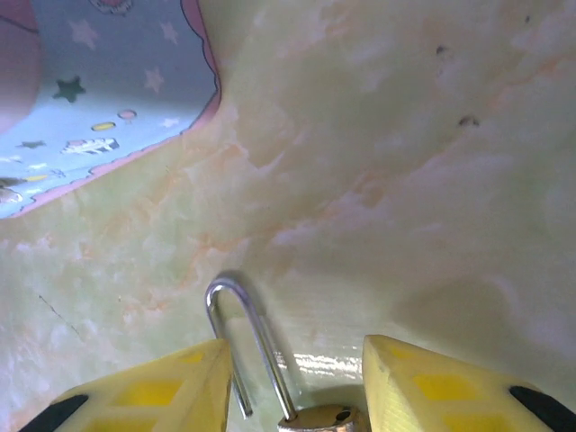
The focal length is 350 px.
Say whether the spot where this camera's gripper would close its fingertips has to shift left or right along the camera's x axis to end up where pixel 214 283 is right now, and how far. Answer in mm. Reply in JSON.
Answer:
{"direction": "left", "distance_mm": 31}

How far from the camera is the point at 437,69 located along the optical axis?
0.088 meters

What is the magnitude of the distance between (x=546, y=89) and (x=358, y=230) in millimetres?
57

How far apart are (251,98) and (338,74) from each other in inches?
1.20

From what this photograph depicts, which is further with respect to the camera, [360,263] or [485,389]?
[360,263]

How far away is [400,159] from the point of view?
96mm

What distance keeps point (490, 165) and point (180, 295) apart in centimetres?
12.2

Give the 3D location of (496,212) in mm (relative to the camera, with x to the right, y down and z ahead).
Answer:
(52, -1, 87)

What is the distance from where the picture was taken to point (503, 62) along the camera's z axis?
0.082 m

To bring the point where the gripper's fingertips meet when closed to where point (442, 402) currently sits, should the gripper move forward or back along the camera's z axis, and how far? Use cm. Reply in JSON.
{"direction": "back", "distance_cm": 3.2}

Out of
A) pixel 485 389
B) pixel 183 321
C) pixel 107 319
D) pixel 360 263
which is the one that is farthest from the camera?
pixel 107 319

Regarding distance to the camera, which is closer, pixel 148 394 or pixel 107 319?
pixel 148 394

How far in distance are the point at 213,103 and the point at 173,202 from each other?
0.044 m

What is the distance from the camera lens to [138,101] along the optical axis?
0.095 meters

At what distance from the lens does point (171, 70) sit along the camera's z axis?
0.101 meters

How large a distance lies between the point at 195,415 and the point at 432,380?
0.047 metres

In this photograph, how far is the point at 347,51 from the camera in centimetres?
9.8

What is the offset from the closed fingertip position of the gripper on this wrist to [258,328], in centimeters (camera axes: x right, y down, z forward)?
(-1.3, 0.5, 3.6)

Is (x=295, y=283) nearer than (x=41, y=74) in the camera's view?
No

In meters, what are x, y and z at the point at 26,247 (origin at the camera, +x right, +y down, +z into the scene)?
(-0.152, 0.018, 0.200)

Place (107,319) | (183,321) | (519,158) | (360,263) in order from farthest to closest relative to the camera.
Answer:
(107,319) > (183,321) > (360,263) > (519,158)

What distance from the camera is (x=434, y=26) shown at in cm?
8.7

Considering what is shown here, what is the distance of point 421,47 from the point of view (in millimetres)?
89

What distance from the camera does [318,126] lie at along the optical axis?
106mm

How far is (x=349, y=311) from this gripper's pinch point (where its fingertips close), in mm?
25

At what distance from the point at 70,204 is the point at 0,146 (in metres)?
0.092

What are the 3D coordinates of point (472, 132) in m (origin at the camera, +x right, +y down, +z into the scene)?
(0.045, -0.021, 0.087)
